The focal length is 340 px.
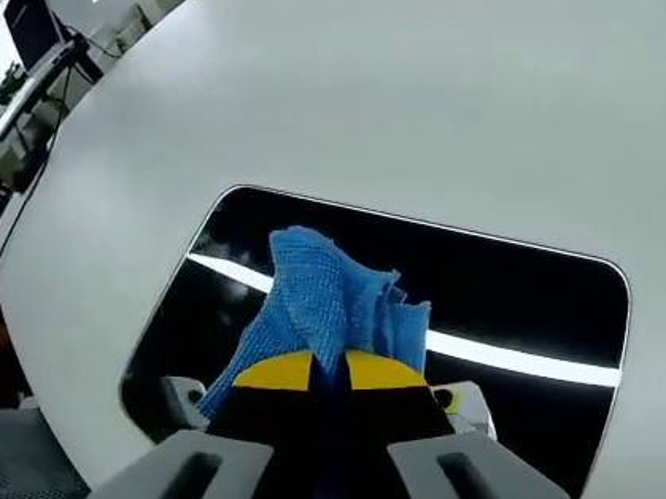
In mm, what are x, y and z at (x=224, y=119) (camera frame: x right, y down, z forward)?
(-91, -108, 257)

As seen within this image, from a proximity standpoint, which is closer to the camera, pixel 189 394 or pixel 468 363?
pixel 468 363

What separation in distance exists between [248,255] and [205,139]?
0.13 metres

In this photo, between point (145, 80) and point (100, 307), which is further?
point (145, 80)

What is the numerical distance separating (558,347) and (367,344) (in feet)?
0.26

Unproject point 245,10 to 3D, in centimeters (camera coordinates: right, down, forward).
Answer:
(-13.1, -36.5, 40.4)

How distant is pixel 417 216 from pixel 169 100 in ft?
1.02

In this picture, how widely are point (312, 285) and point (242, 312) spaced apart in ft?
0.20

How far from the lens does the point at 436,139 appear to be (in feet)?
0.59

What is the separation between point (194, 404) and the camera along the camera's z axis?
0.14 meters

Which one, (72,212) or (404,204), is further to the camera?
(72,212)

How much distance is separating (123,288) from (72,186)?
0.23 meters

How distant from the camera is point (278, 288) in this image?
12.1 centimetres

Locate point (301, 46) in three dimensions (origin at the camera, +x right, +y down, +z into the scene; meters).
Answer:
(-0.029, -0.197, 0.282)

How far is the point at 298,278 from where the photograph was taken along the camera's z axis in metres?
0.12

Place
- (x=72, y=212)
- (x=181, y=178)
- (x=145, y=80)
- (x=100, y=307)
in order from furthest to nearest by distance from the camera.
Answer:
1. (x=145, y=80)
2. (x=72, y=212)
3. (x=181, y=178)
4. (x=100, y=307)

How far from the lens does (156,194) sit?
0.778ft

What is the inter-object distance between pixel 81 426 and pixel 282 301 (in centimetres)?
18.9

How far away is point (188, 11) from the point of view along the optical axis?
54.6cm

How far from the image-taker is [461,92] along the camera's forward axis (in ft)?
0.63

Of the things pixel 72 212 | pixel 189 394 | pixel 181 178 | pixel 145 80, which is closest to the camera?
pixel 189 394

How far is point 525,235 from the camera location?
140 millimetres

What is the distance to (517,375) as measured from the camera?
4.34 inches
